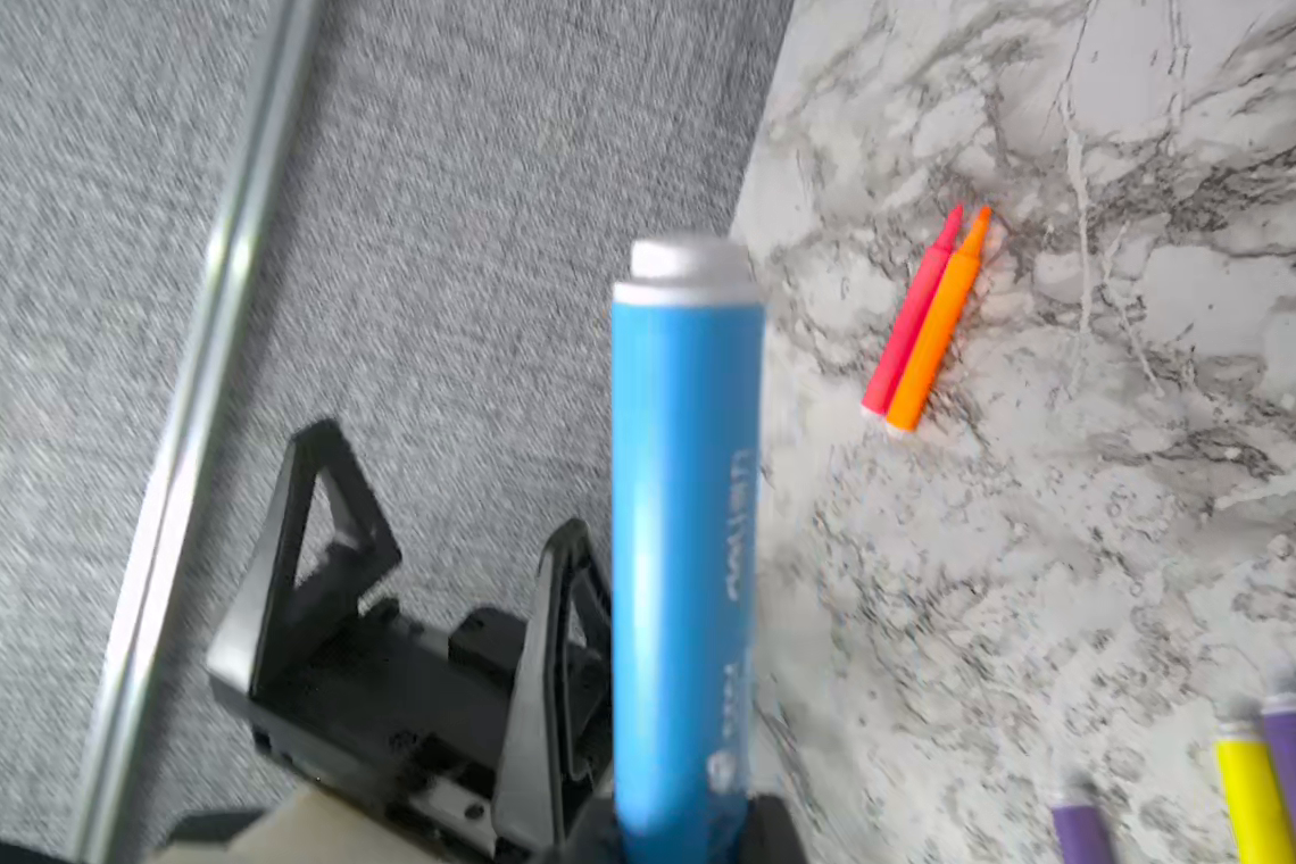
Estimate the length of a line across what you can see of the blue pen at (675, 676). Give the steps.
True size ≈ 1.4 cm
Edge pixels: (613, 676), (752, 676)
Apparent size = 752 - 613 = 139 px
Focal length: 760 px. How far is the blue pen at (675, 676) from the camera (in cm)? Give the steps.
Distance = focal length × true size / apparent size = 760 × 1.4 / 139 = 7.7 cm
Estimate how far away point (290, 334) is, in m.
0.652
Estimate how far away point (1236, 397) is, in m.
0.282
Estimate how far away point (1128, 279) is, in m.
0.333
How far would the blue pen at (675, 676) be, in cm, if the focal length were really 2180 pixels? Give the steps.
Distance = focal length × true size / apparent size = 2180 × 1.4 / 139 = 22.0 cm
